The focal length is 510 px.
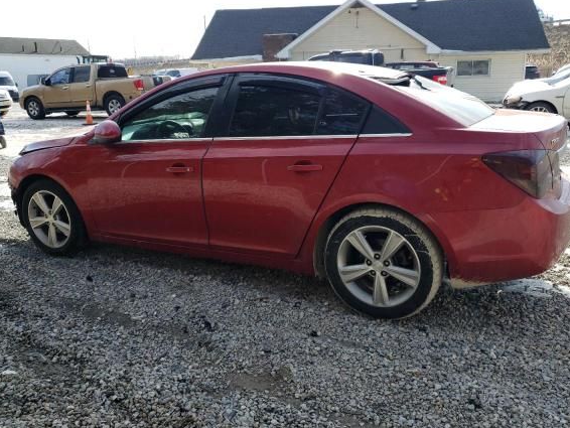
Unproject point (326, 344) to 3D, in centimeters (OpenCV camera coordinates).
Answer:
(25, 77, 303)

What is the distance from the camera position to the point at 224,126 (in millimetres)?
3671

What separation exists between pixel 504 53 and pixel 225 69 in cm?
2343

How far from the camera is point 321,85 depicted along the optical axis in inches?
132

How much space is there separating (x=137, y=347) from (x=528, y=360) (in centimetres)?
222

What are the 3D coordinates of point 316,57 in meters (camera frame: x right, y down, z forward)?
(1.08, -5.34, 17.38)

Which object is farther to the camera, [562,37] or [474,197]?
[562,37]

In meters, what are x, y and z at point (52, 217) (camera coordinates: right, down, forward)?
(-2.04, 0.03, 4.50)

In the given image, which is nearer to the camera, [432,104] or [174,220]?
[432,104]

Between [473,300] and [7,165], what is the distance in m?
8.78

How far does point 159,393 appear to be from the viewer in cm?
261

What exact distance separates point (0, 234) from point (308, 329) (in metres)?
3.77

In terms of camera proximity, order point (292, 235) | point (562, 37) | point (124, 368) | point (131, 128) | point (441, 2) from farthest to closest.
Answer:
point (562, 37), point (441, 2), point (131, 128), point (292, 235), point (124, 368)

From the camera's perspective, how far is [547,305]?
3419 mm

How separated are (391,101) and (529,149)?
843 mm

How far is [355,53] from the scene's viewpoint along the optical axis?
15.5m

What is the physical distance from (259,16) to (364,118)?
28.6 meters

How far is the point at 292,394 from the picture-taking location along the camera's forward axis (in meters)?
2.60

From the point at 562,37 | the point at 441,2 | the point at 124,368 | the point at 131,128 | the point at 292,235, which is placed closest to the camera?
the point at 124,368

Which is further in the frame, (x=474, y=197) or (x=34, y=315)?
(x=34, y=315)

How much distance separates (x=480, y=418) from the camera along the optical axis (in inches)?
93.1

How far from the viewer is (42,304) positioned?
12.0 feet

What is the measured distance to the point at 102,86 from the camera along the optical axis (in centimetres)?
1715
